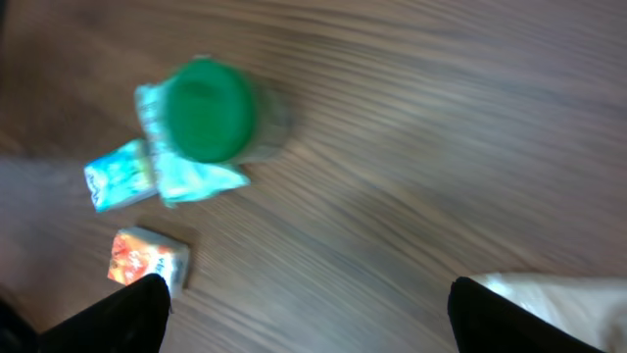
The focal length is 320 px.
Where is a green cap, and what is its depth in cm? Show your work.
Pixel: (210, 94)
Opposite edges: (210, 60), (210, 162)
Size in the image = 162 − 60 = 102 px
Physical size ≈ 6.3 cm
Distance from the camera = focal length × physical size / size in the image = 320 × 6.3 / 102 = 19.8 cm
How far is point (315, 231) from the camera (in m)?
0.27
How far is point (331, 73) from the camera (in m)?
0.25
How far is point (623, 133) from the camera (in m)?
0.20
